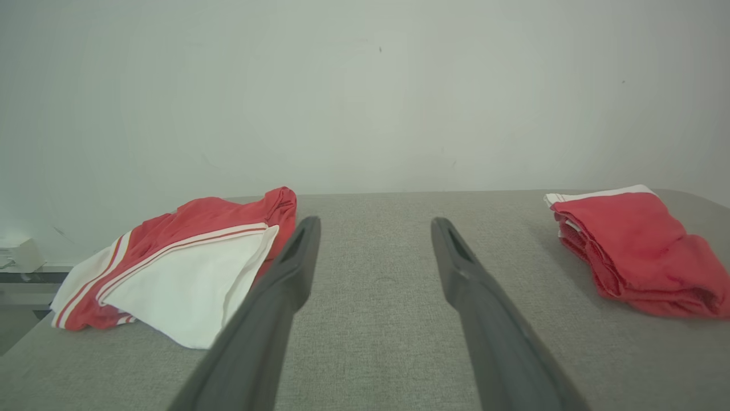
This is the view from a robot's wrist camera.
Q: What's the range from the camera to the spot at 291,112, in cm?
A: Approximately 60.0 cm.
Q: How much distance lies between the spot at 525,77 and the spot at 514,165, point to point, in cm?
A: Approximately 20.1 cm.
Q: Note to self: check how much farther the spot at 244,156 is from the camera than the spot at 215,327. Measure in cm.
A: Approximately 41.2 cm.
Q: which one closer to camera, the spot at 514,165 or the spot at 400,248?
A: The spot at 400,248.
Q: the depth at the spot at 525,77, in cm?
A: Approximately 59.1 cm.
